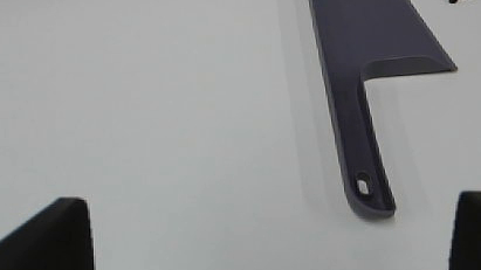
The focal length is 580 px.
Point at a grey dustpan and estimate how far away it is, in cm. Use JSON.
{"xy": [365, 28], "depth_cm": 54.0}
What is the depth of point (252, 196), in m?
0.421
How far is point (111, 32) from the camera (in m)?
0.555
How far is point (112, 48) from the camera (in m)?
0.538
